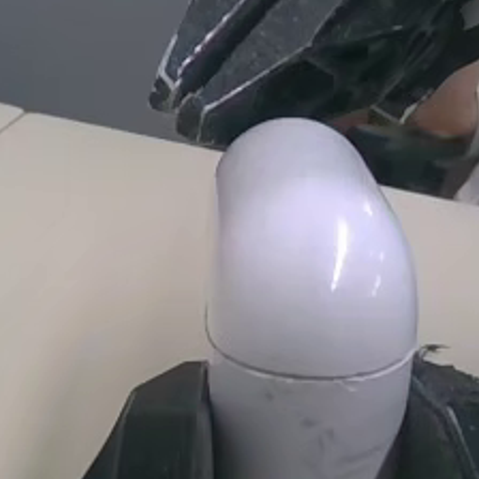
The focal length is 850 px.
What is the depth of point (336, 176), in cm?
8.5
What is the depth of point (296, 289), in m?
0.07
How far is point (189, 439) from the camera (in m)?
0.08
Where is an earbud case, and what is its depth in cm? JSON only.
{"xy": [308, 362], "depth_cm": 7.6}
